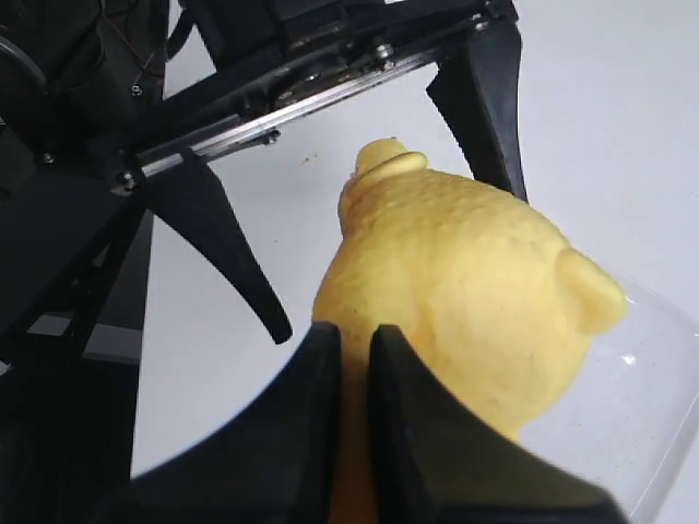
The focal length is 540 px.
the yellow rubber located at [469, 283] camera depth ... 5.3in
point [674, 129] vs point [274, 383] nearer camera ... point [274, 383]
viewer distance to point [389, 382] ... 3.5in
